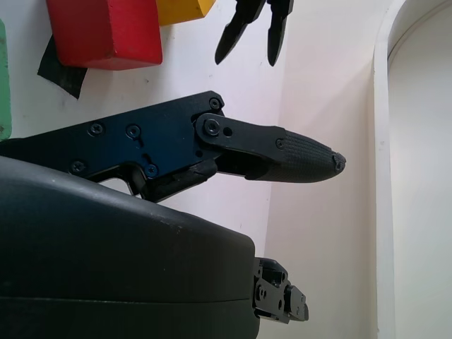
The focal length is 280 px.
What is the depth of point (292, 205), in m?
0.514
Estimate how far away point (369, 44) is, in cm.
58.3
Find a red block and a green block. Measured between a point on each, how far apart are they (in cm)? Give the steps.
Red block: pixel (106, 32), depth ≈ 15.7 cm
Green block: pixel (3, 84), depth ≈ 10.8 cm
Gap across the image ≈ 4.8 cm
Depth gap = 15.7 - 10.8 = 4.9 cm
Straight-line distance = √(gap across the image² + depth gap²) = √(4.8² + 4.9²) = 6.9 cm
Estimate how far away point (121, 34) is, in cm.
16.1
